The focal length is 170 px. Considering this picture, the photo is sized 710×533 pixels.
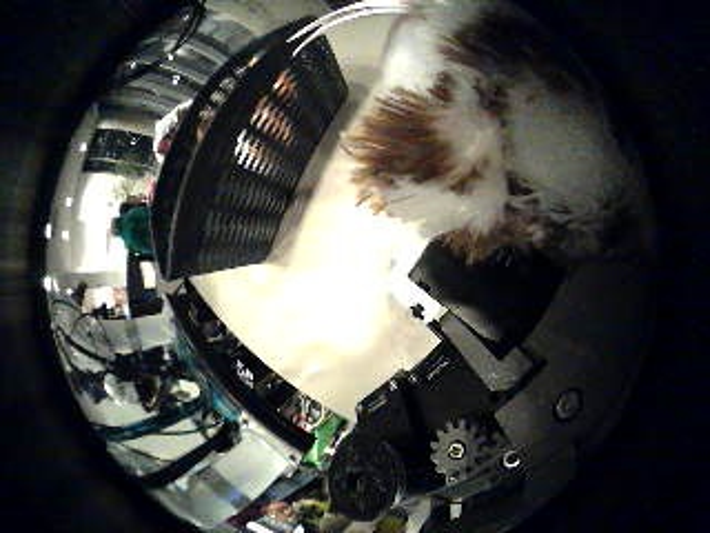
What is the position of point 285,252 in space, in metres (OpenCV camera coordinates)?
(-0.092, -0.015, 0.221)

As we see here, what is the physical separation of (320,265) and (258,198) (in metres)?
0.107

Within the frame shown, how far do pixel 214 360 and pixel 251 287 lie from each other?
9.34 inches

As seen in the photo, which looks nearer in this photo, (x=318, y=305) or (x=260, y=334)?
(x=318, y=305)

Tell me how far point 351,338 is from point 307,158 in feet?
0.783

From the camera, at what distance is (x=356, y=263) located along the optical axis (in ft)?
0.611

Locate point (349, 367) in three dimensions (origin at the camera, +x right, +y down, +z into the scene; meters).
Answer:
(-0.003, 0.133, 0.191)

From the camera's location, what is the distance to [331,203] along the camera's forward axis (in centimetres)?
19.6

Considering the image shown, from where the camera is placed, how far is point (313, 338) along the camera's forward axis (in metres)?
0.208

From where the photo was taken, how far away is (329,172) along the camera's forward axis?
196 millimetres

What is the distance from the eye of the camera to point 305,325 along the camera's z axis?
0.696 feet

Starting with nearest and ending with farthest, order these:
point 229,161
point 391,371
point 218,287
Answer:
point 229,161, point 391,371, point 218,287

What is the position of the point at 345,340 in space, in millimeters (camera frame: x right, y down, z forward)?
(-9, 95, 193)

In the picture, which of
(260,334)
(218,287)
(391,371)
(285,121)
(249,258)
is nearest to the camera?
(285,121)

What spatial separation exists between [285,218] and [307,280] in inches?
3.67

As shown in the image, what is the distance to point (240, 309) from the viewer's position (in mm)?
262

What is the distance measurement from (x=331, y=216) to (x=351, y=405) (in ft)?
0.847

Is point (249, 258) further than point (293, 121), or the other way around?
point (249, 258)

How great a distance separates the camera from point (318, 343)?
0.675 ft

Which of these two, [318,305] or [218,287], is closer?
[318,305]

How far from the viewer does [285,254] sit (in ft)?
0.726

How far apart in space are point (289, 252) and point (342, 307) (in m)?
0.103

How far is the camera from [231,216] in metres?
0.146
